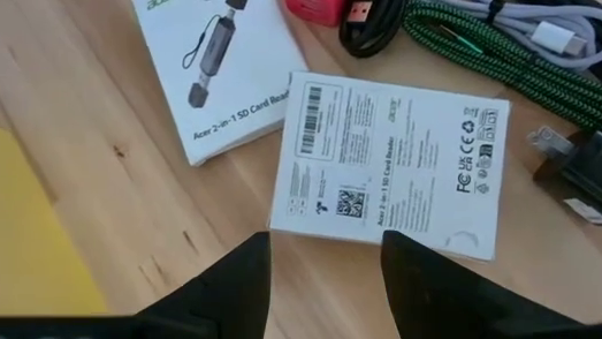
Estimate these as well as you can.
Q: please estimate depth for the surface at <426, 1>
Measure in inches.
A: Estimated at 8 inches.
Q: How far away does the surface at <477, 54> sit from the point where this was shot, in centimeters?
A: It's 21 centimeters away.
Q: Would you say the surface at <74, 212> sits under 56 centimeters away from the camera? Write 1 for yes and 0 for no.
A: 1
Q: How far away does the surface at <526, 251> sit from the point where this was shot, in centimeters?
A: The camera is 20 centimeters from the surface at <526, 251>.
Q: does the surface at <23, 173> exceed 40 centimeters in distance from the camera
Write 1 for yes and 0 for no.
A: 0
